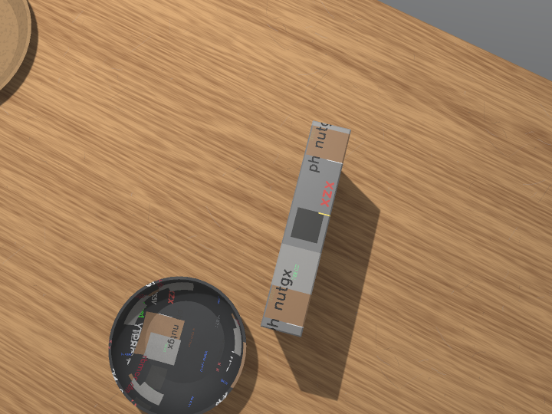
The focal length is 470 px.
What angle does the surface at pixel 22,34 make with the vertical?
55°
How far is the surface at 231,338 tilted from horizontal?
43°
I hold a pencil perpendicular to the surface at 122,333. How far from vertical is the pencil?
63°
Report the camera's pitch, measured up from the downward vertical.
9°
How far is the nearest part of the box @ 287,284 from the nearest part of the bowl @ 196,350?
1.5 cm
